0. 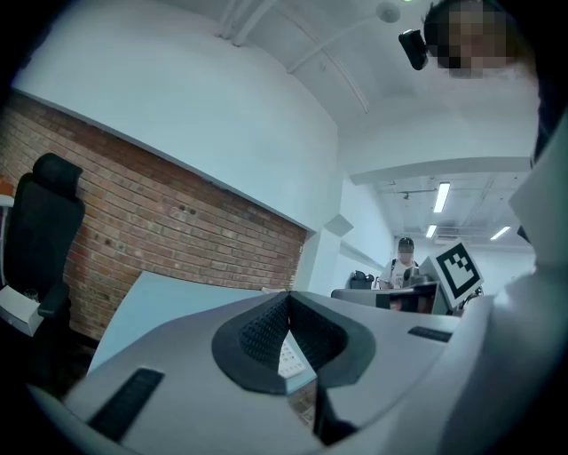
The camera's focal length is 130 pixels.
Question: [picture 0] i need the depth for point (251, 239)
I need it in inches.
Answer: Approx. 40.7 inches.

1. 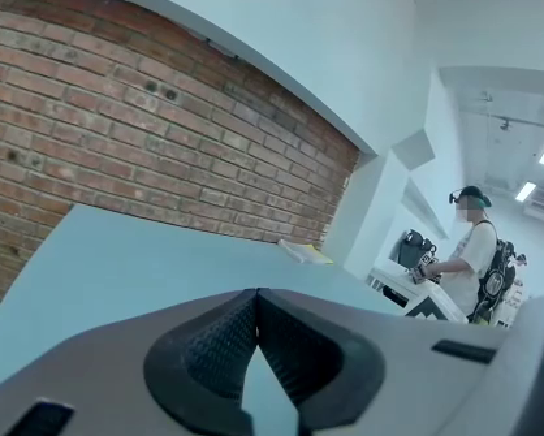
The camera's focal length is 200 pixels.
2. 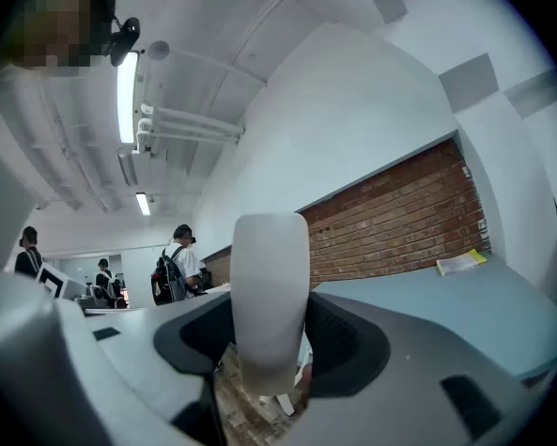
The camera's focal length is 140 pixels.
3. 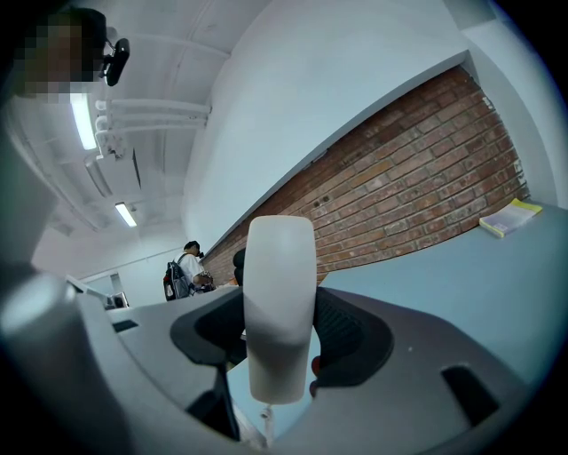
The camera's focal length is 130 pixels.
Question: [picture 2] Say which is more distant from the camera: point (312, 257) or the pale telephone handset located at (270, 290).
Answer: Point (312, 257).

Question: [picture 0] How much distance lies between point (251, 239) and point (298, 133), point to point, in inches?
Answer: Approx. 44.1 inches.

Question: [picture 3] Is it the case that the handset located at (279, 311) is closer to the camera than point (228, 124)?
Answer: Yes.

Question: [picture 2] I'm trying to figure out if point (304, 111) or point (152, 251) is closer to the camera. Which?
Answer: Point (304, 111).

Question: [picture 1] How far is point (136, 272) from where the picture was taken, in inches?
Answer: Approx. 15.0 inches.

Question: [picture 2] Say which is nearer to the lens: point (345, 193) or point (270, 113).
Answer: Point (345, 193).

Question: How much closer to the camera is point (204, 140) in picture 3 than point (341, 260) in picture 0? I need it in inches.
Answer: 23.5 inches.

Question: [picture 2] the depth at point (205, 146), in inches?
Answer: Approx. 84.3 inches.

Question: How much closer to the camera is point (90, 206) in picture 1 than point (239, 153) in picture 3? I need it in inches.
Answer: 19.8 inches.

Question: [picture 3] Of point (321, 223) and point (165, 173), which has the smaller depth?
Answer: Point (321, 223).

